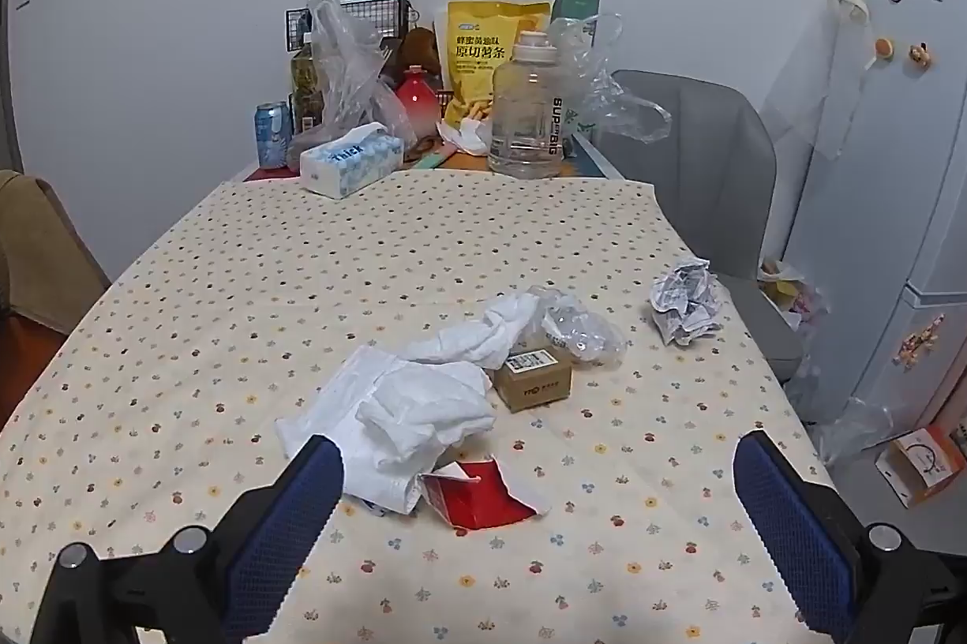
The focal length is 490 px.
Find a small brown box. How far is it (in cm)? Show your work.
Pixel: (534, 380)
Opposite edges: (525, 349), (541, 404)
Apparent span = √((541 - 525)² + (404 - 349)²) = 57 px
True span ≈ 3.9 cm
Distance = focal length · true span / apparent span = 490 · 3.9 / 57 = 33.5 cm
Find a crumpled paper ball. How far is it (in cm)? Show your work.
Pixel: (684, 301)
Opposite edges: (677, 265), (694, 340)
Apparent span = √((694 - 677)² + (340 - 265)²) = 77 px
True span ≈ 6.6 cm
Distance = focal length · true span / apparent span = 490 · 6.6 / 77 = 42.0 cm
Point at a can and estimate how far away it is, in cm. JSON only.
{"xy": [272, 133], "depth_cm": 69.3}
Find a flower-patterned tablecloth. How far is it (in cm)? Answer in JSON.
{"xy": [458, 625], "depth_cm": 19.8}
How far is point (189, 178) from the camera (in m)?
1.069
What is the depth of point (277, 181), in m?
0.671
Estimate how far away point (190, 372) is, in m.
0.317
